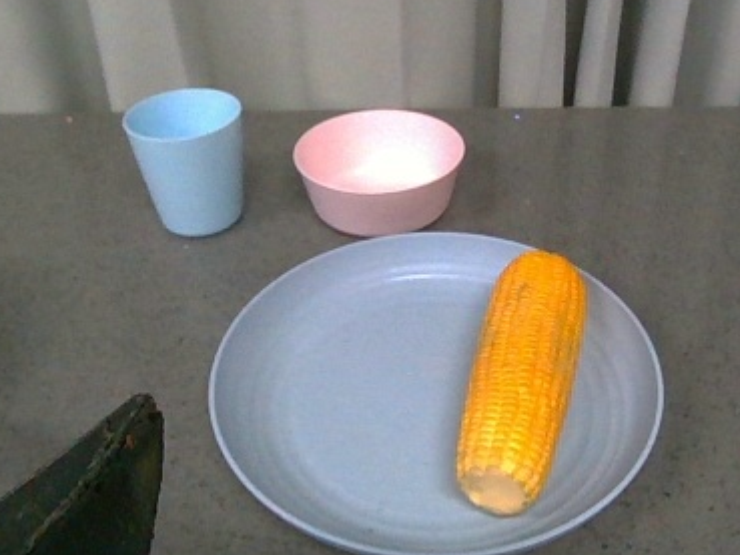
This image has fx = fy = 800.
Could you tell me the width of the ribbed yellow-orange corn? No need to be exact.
5 cm

